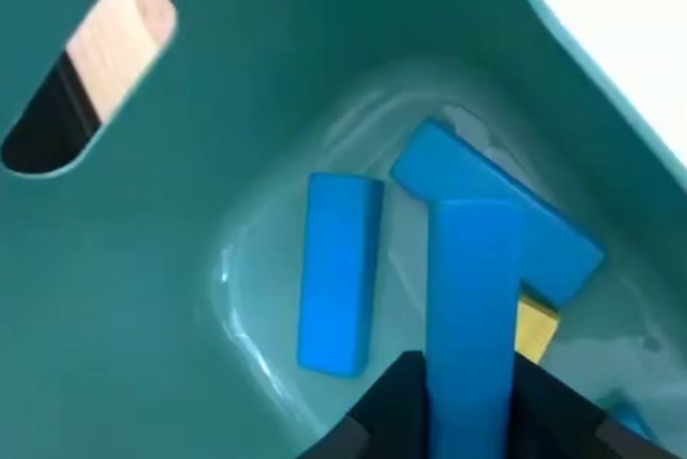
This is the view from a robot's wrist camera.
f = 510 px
**Question:** Give an estimate of the overall length of the short blue bar at <339, 271>. [cm]
**Answer:** roughly 7.6 cm

**Question:** Can you tell how far the short blue bar at <339, 271> is from the camera? [cm]
**Answer:** roughly 18.8 cm

**Question:** How wide does the short blue bar at <339, 271> measure? [cm]
**Answer:** roughly 2.7 cm

**Question:** Tell me the distance from the viewpoint to the long blue block at <471, 313>. [cm]
**Answer:** roughly 8.1 cm

